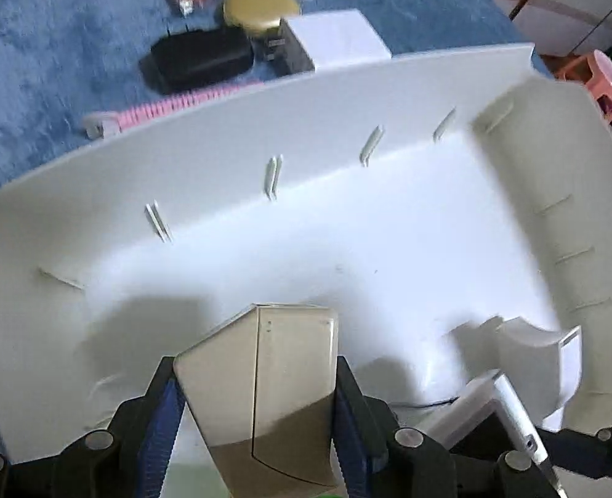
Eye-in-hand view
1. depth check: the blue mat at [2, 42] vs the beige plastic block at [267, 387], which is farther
the blue mat
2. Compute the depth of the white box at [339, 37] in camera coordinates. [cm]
20 centimetres
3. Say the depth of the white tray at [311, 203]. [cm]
20 centimetres
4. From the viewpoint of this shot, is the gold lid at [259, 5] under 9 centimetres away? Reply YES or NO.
NO
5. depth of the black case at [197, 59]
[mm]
190 millimetres
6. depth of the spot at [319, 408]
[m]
0.09 metres
